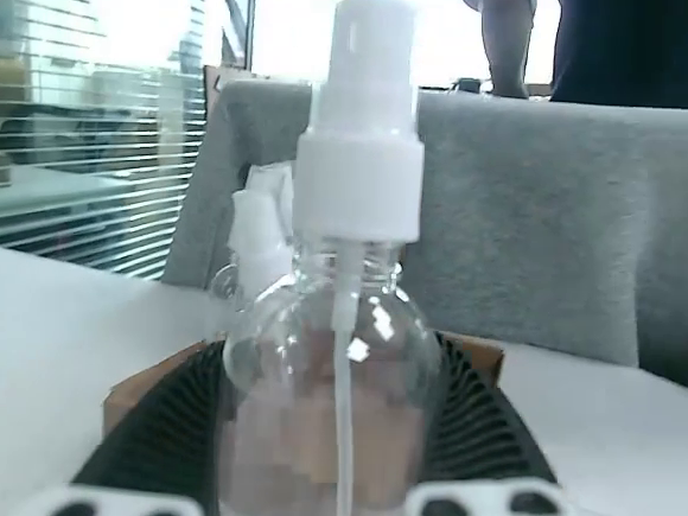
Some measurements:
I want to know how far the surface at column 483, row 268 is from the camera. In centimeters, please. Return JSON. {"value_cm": 41}
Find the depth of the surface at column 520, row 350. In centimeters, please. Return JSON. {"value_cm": 44}
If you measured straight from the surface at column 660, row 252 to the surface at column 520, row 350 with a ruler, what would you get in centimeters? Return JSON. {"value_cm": 13}
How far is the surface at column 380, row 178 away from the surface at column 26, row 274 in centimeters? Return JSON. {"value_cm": 58}
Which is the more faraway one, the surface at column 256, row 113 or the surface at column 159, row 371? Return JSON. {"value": "surface at column 256, row 113"}
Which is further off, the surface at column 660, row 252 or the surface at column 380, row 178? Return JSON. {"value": "surface at column 660, row 252"}
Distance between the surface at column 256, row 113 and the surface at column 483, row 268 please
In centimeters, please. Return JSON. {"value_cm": 21}
